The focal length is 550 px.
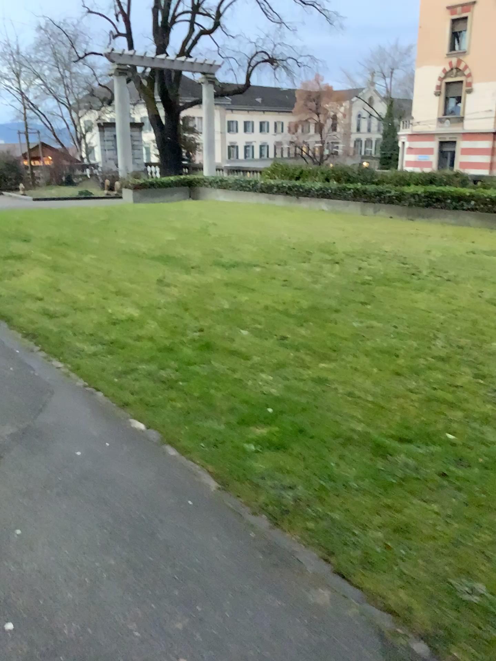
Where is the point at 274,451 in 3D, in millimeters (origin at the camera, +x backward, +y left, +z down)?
(-2850, -139, 668)

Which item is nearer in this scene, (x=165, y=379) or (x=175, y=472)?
(x=175, y=472)

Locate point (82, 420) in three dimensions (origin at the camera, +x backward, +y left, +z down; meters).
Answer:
(-3.21, 0.96, 0.57)

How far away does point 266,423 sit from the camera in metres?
3.13

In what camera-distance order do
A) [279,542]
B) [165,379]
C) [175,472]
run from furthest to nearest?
[165,379]
[175,472]
[279,542]

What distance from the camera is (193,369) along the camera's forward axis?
12.8ft

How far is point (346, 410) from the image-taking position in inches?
128

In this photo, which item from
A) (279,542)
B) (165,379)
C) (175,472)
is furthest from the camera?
(165,379)

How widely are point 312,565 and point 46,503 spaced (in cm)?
120

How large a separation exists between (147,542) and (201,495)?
0.38 meters

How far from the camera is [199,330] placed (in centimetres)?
468

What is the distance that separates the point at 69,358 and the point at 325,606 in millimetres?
2865

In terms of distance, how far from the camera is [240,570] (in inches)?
80.7

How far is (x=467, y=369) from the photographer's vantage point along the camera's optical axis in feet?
12.4

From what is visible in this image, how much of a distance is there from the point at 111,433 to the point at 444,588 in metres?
1.87

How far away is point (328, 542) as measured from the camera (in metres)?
2.19

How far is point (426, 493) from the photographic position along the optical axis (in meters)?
2.48

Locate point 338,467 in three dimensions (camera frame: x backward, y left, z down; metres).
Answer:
(-2.69, -0.45, 0.71)

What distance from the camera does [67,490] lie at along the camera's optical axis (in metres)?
2.53

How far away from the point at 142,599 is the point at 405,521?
1.10m

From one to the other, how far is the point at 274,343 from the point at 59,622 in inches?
110
